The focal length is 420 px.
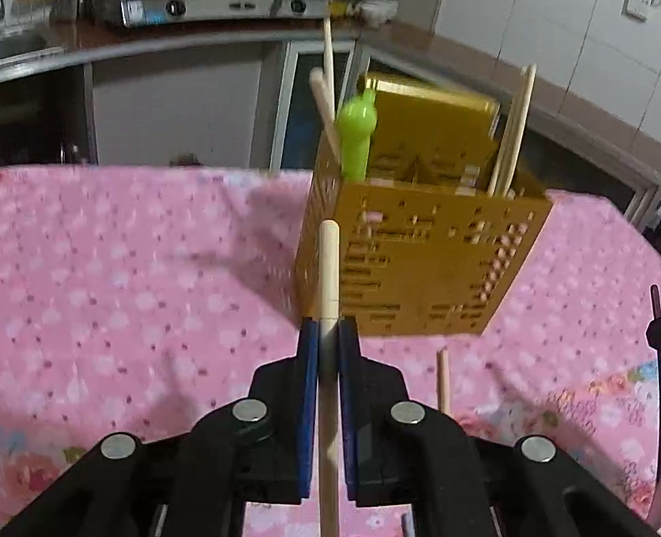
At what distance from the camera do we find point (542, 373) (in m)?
0.31

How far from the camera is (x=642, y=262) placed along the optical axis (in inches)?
19.37

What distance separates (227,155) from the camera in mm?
1301

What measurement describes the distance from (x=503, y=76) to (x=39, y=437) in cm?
144.3

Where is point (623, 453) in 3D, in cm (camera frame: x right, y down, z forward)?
(23.6, 15.7, 25.7)

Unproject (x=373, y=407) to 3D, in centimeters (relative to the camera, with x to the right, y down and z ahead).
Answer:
(0.8, 2.7, 7.9)

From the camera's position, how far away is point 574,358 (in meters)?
0.33

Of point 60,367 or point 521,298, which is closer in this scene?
point 60,367

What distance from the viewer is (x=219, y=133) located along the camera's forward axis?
121.6cm

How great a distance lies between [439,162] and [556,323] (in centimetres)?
19.6

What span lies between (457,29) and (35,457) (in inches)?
76.33

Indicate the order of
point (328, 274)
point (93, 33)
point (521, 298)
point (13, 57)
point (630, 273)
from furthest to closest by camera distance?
point (93, 33), point (13, 57), point (630, 273), point (521, 298), point (328, 274)

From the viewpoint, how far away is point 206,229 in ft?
1.18

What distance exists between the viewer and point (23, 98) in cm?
72.3

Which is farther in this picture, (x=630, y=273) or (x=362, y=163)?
(x=630, y=273)

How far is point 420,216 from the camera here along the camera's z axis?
0.24 m

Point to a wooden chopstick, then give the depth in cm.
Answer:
[329, 270], 13.5 cm

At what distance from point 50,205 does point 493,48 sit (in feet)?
5.70
